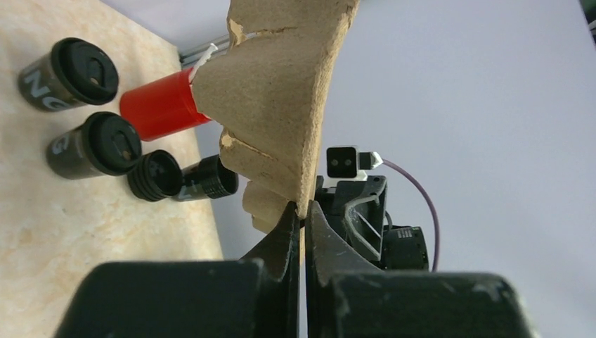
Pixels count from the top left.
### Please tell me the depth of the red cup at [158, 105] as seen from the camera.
55.7 cm from the camera.

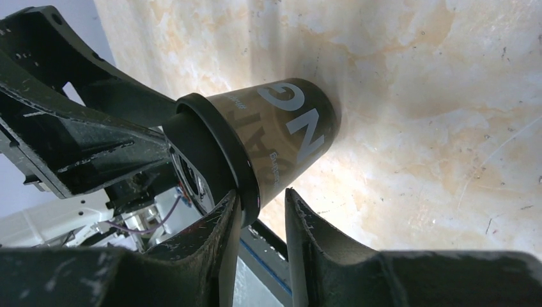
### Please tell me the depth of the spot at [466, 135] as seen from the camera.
14.5 cm from the camera.

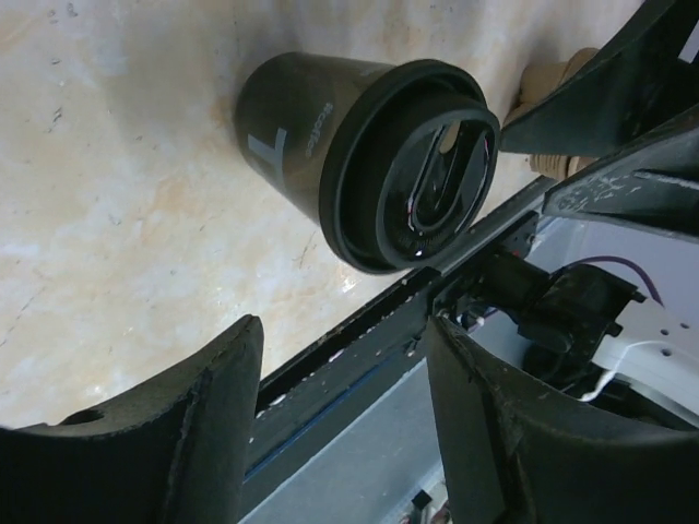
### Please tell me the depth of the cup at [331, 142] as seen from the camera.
16.7 cm from the camera.

